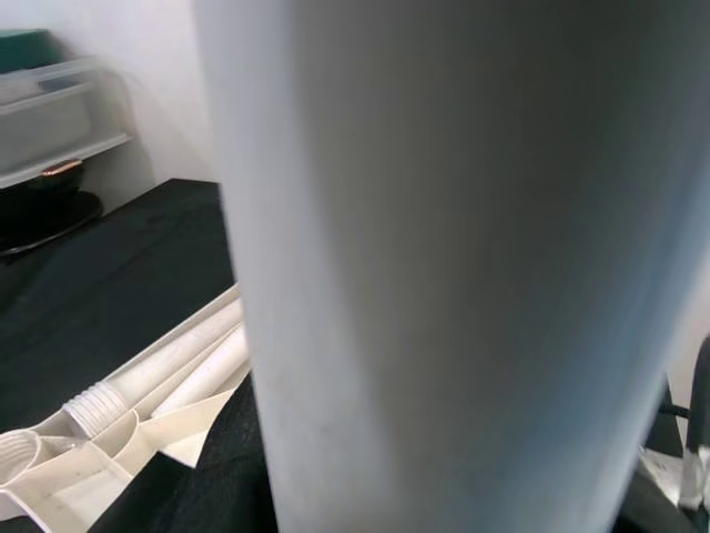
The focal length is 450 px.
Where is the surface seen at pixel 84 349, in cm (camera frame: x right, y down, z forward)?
(-27.5, 8.0, 46.8)

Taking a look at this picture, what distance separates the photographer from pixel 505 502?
0.173 ft

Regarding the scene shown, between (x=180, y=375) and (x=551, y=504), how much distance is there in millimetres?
375

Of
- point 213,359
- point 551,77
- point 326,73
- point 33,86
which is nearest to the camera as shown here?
point 551,77

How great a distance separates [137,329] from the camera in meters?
0.488

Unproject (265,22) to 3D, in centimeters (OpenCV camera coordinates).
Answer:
(-1.8, -5.1, 9.3)

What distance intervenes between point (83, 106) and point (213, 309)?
1.886 ft

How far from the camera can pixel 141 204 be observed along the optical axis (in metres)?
0.778

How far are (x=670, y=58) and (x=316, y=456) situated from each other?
0.058 m

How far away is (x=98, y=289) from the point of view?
0.564 meters

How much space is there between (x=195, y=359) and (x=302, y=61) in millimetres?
357

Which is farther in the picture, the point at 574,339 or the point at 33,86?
the point at 33,86

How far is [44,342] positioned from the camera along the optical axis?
486mm

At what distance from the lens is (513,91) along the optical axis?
0.045m

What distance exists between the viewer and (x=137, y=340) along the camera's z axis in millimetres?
471

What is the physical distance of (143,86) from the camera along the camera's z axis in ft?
2.639

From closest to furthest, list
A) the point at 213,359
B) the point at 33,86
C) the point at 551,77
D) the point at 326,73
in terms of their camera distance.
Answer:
the point at 551,77 < the point at 326,73 < the point at 213,359 < the point at 33,86

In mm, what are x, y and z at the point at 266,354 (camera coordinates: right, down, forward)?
(-11, 11, 60)

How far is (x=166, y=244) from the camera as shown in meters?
0.644

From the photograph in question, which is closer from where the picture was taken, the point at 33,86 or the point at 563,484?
the point at 563,484

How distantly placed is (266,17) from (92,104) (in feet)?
2.849
